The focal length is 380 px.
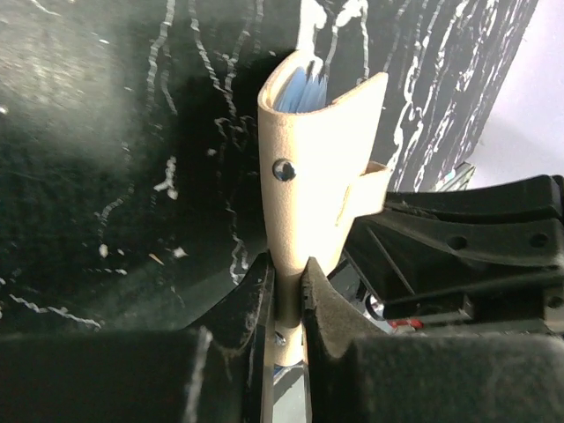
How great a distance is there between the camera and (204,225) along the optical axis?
159mm

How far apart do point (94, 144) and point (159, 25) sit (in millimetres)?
37

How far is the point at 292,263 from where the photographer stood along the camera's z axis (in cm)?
12.0

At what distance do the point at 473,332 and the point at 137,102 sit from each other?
0.609 ft

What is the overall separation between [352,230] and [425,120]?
17.6cm

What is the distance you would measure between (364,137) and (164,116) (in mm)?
68

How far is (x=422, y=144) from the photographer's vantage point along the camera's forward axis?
1.184ft

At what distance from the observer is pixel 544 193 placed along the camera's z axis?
0.173 metres

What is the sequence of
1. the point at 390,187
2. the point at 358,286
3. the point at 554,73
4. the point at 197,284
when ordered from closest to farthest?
the point at 197,284
the point at 390,187
the point at 358,286
the point at 554,73

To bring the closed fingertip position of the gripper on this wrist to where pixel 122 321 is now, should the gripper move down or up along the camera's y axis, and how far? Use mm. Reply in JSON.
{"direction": "down", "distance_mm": 23}

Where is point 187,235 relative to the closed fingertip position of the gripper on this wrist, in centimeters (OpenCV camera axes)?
(-4.0, -1.0, 0.3)

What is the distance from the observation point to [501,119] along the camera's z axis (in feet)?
1.992

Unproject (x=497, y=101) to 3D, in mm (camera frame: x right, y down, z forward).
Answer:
(349, -178, 603)

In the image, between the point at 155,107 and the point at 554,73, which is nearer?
the point at 155,107

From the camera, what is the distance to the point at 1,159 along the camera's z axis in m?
0.089

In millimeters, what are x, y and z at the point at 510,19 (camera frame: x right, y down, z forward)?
(262, -219, 425)

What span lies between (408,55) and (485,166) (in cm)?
49.0

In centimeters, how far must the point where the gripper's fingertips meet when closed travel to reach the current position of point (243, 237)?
4.3

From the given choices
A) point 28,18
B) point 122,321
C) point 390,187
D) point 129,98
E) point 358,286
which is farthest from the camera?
point 358,286

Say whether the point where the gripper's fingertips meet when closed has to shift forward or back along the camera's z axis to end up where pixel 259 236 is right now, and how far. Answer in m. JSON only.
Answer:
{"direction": "forward", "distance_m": 0.049}

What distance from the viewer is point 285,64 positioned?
14.4 cm

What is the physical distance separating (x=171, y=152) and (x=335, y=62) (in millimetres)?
97

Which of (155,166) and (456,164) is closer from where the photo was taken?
(155,166)

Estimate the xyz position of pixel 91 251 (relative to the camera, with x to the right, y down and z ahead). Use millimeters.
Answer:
(-60, 13, 120)

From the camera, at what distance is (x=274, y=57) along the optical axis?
5.80 inches

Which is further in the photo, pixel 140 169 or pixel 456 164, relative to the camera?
pixel 456 164

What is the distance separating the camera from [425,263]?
203 mm
